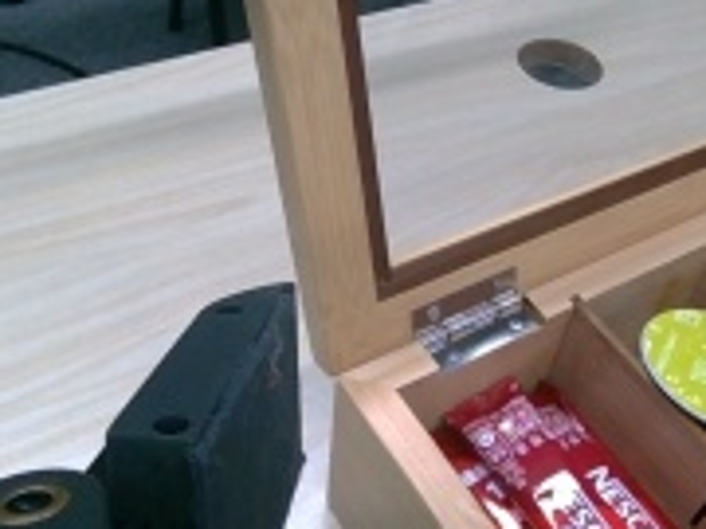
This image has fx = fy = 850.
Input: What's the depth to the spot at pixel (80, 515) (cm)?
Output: 6.7
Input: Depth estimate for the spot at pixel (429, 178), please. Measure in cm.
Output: 24.3
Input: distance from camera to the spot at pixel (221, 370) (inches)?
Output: 3.3
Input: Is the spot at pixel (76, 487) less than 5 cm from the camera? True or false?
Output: false
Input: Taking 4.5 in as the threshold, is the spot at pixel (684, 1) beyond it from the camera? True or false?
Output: true
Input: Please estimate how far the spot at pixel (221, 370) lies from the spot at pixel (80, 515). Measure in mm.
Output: 21
